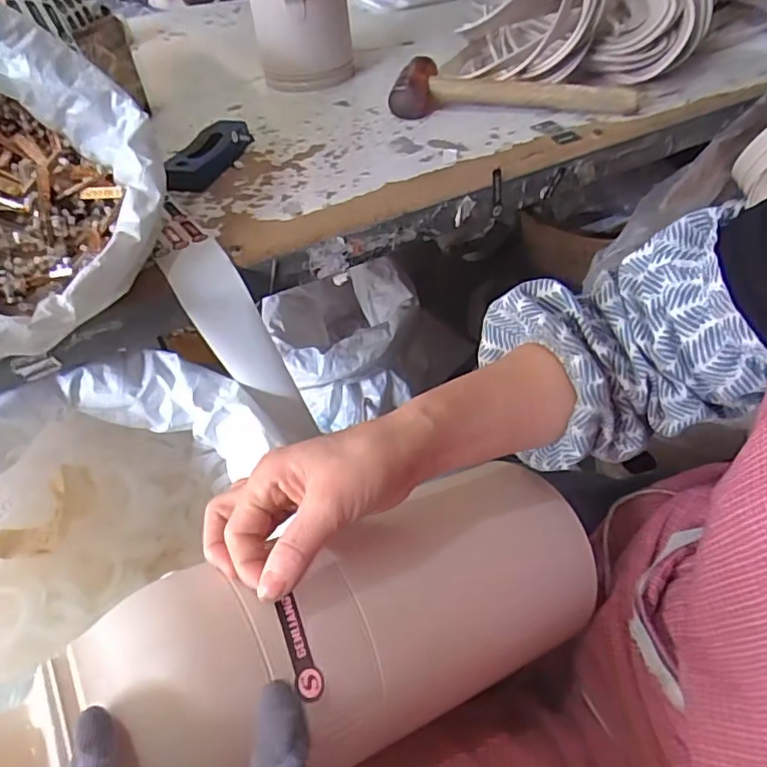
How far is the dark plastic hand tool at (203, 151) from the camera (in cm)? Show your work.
Edge pixels: (168, 190), (246, 123)
True span across the line of sight: about 11.8 cm
Apparent span = sqrt((246 - 168)^2 + (190 - 123)^2) = 103 px
Focal length: about 590 px
Distance from the camera = focal length * true span / apparent span = 590 * 11.8 / 103 = 67.6 cm
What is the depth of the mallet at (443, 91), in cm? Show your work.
Edge pixels: (391, 91), (636, 91)
True span across the line of sight: about 30.1 cm
Apparent span = 636 - 391 = 245 px
Distance from the camera = focal length * true span / apparent span = 590 * 30.1 / 245 = 72.5 cm
